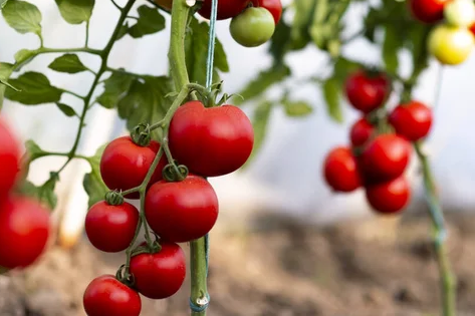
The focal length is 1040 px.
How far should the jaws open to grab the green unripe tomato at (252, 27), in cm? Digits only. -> 4.2
